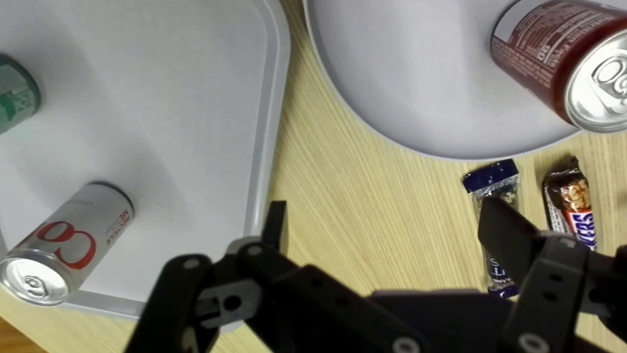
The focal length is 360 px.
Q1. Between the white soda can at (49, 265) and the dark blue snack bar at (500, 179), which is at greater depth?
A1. the dark blue snack bar

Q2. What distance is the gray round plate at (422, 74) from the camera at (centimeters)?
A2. about 27.8 cm

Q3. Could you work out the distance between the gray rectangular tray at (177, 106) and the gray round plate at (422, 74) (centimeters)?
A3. about 20.5 cm

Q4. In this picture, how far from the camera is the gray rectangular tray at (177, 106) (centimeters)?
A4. about 30.6 cm

